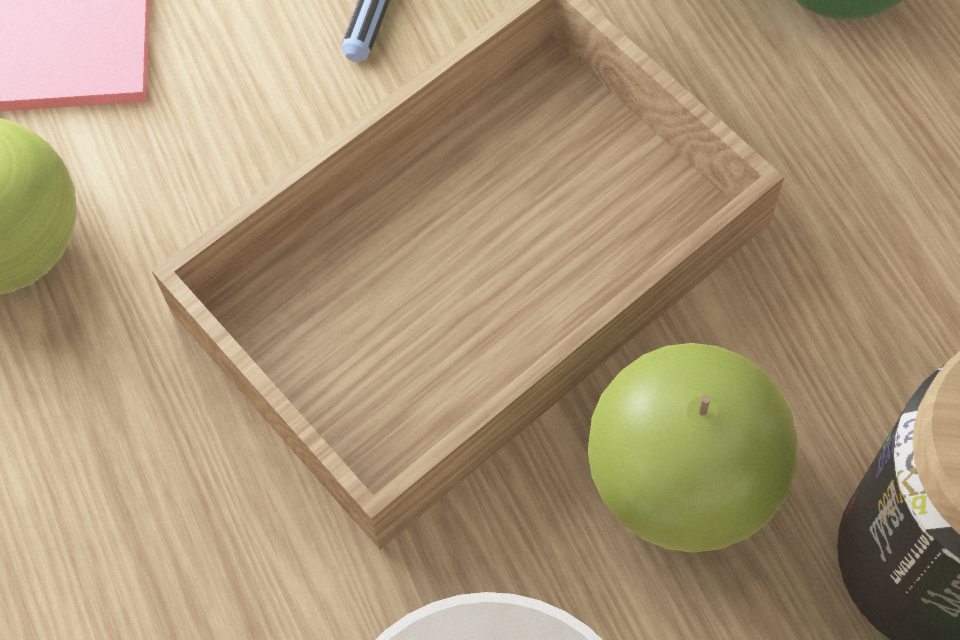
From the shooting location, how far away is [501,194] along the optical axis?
0.56 meters

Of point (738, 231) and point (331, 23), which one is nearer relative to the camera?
point (738, 231)

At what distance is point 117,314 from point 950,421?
0.29 metres

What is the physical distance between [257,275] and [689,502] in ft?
0.59

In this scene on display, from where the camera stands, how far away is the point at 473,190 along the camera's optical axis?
1.853 feet

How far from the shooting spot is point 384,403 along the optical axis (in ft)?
1.74

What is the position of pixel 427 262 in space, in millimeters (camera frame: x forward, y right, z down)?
(553, -19, -20)

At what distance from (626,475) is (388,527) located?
8.2 centimetres

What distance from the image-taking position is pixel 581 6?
22.09 inches

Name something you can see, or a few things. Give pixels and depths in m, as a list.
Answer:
- tray [467, 254]: 0.554 m

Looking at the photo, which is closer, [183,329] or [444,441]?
[444,441]

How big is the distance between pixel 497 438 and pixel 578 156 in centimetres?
11.8

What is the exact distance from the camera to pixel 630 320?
52.4 cm

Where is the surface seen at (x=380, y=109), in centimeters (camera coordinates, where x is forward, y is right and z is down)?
(54.4, -3.5, -7.3)

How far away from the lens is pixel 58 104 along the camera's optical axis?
586mm

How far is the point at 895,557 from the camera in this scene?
44.4 centimetres

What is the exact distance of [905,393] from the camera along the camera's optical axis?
53.1 centimetres

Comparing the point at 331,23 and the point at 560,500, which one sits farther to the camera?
the point at 331,23
